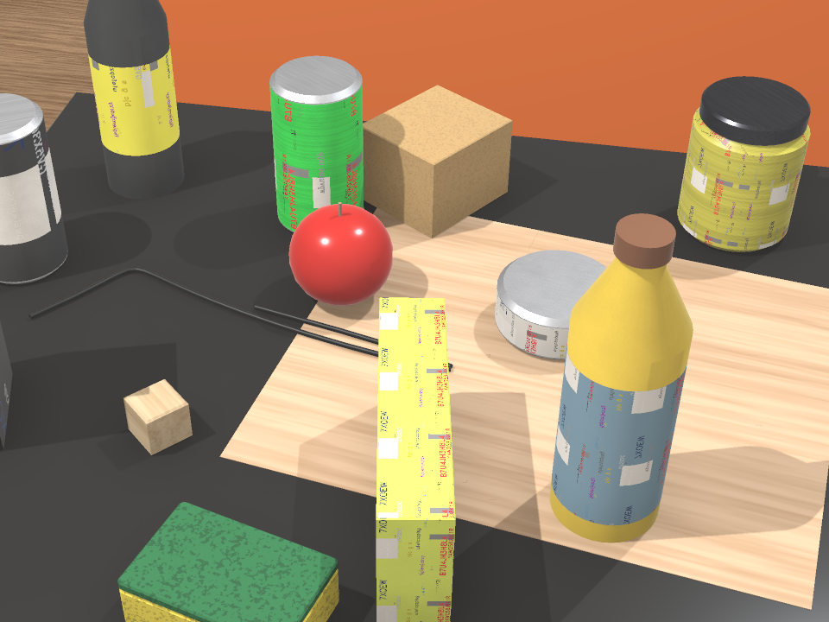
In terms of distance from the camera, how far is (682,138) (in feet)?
4.054

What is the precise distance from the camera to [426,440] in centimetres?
69.4

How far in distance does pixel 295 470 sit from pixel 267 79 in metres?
0.576

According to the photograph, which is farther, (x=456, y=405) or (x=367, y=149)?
(x=367, y=149)

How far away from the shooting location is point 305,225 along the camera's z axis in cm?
89.5

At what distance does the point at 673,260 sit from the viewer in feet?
3.185

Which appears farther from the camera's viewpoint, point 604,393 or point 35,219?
point 35,219

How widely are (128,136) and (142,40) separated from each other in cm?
8.0

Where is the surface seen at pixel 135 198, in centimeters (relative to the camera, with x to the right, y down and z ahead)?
(-21.8, -8.8, 102.2)

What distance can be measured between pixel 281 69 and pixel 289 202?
98 millimetres

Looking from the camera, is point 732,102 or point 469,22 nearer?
point 732,102

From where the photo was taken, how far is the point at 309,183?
95.1 cm

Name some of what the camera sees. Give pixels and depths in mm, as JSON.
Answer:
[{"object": "box", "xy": [435, 160], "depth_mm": 950}, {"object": "block", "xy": [158, 416], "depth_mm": 792}]

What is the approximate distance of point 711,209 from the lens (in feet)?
3.152

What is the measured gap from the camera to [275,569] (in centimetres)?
69.3

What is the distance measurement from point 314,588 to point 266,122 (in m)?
0.535

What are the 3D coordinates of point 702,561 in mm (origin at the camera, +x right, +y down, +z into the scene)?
(164, 143, 746)

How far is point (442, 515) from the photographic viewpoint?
2.143 ft
